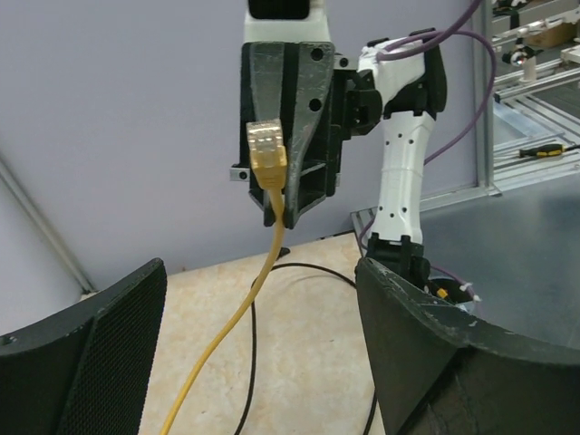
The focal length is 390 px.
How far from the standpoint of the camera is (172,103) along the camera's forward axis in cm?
78.1

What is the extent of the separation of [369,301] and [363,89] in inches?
11.89

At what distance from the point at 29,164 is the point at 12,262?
222 millimetres

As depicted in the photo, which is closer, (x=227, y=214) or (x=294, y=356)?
(x=294, y=356)

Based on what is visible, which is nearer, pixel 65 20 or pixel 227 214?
pixel 65 20

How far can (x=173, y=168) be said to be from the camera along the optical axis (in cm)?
85.7

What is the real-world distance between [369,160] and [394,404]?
2.623 ft

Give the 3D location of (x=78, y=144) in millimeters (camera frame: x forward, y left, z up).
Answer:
(817, 461, 159)

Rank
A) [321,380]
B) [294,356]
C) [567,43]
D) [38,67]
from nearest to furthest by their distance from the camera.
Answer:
[321,380] → [294,356] → [38,67] → [567,43]

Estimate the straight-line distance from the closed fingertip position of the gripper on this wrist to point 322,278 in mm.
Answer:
652

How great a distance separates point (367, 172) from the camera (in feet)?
2.925

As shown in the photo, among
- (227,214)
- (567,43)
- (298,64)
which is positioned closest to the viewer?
(298,64)

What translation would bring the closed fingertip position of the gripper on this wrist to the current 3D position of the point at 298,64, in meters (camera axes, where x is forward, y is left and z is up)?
(0.094, -0.016, 0.114)

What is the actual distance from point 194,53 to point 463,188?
64.4 cm

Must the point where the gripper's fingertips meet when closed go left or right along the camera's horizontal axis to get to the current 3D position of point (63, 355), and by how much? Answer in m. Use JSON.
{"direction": "left", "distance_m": 0.030}

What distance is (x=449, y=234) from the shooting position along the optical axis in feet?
2.620

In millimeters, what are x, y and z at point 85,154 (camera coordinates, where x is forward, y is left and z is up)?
(832, 452, 139)

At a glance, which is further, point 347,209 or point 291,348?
point 347,209

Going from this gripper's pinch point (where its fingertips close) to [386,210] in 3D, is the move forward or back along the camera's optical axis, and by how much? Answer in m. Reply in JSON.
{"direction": "forward", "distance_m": 0.437}

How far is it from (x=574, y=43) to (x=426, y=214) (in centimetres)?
89.2

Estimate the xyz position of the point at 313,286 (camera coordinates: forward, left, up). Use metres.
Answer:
(0.776, -0.044, -0.136)

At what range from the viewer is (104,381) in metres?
0.087

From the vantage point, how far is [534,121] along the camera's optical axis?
1.063m

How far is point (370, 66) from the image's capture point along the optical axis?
17.99 inches

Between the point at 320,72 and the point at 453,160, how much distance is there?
0.716 m

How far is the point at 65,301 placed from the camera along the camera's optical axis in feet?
3.130

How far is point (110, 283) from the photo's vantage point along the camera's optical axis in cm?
103.0
